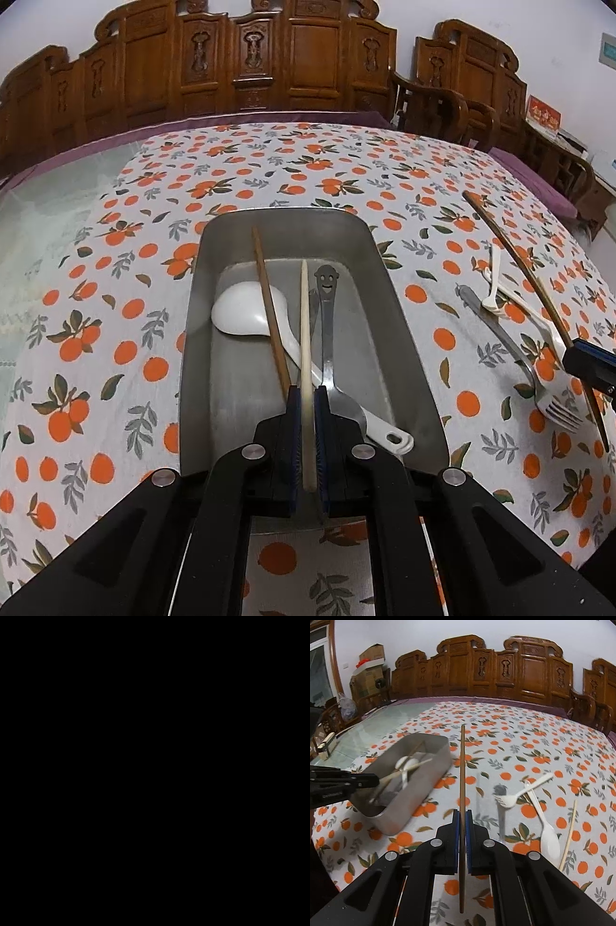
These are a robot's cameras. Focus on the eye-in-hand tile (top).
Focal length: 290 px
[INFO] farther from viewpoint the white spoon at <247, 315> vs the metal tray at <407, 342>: white spoon
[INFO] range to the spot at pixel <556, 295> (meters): 0.27
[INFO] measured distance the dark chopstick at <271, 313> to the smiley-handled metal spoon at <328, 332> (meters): 0.05
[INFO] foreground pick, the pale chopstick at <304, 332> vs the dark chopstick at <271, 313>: pale chopstick
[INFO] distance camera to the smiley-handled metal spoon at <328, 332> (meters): 0.21
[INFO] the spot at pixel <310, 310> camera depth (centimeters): 22
